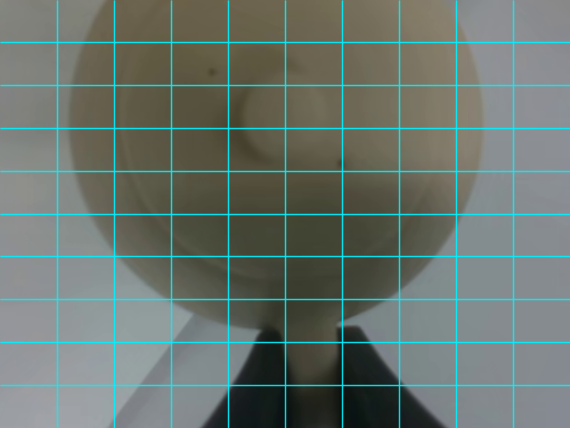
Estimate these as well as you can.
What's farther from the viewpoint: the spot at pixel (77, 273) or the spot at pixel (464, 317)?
the spot at pixel (464, 317)
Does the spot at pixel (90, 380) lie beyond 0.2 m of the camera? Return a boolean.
true
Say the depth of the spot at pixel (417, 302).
approx. 0.348 m
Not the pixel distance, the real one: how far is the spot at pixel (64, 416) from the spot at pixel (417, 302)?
approx. 0.250 m
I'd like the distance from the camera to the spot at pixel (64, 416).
approx. 0.380 m
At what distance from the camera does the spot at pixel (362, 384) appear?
approx. 0.091 m
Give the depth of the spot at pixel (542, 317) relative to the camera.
approx. 0.316 m
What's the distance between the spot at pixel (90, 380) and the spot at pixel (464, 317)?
approx. 0.243 m
